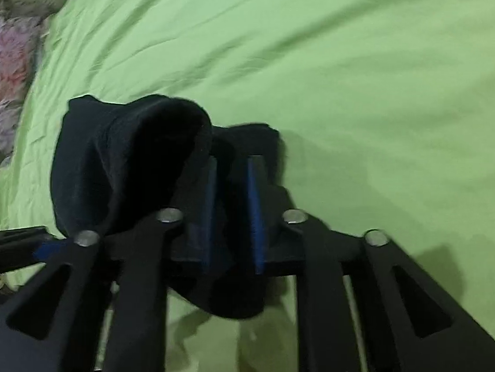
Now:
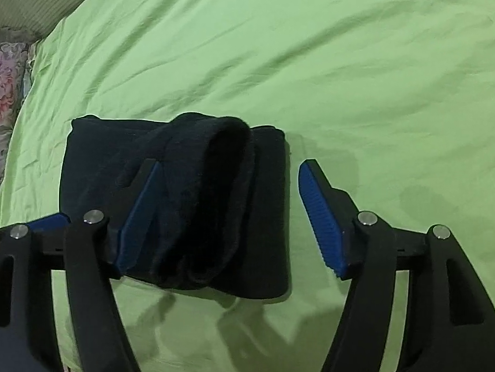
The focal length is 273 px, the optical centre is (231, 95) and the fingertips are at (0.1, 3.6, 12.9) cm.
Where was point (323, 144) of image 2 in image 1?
[324, 148]
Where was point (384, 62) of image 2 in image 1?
[406, 54]
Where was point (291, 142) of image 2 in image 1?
[288, 143]
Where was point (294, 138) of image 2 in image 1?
[292, 138]
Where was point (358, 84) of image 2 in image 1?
[373, 78]
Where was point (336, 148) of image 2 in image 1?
[338, 154]
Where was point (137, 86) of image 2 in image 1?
[138, 64]
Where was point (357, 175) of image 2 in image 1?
[358, 188]
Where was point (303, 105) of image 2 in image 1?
[308, 99]
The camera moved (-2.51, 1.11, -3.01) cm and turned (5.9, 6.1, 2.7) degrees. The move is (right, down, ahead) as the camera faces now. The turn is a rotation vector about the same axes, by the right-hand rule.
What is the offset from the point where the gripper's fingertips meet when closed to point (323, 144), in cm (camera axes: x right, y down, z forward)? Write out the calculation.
Match in image 1: (324, 148)
Lens distortion: small
Without the rotation = (324, 148) rotated by (-5.9, -6.1, -2.7) degrees = (297, 172)
Shift in y = 172 - 144 = 28 px
Pixels from centre = 172 - 95 = 77 px
Depth = (focal length * move down - pixels from centre * move ahead) / shift = (273 * 1.11 - 77 * (-3.01)) / 28 = (303.03 - (-231.77)) / 28 = 534.8 / 28 = 19.1 cm
Right of the camera: about 6.7 cm
Down from the camera: about 3.6 cm
From the fingertips = (right, down, depth) - fingertips = (6.7, 3.6, 19.1) - (0.1, 3.6, 12.9) = (6.6, 0.0, 6.2) cm
Between the fingers? no
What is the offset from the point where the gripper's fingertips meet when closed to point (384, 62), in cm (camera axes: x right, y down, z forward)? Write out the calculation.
Match in image 1: (406, 54)
Lens distortion: too large to triangulate
Depth: about 18.6 cm
Right of the camera: about 11.8 cm
Down from the camera: about -2.5 cm
From the fingertips = (right, down, depth) - fingertips = (11.8, -2.5, 18.6) - (0.1, 3.6, 12.9) = (11.7, -6.1, 5.7) cm
Between the fingers? no
